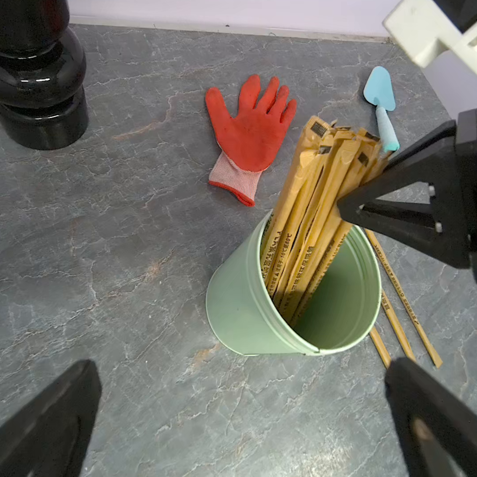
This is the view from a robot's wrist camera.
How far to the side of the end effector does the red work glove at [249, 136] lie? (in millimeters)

right 19

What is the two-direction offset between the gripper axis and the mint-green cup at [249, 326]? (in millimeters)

right 10, down 92

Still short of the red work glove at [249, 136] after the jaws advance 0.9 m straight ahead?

No

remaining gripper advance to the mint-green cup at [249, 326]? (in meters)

0.104

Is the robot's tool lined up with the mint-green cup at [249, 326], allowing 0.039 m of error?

No

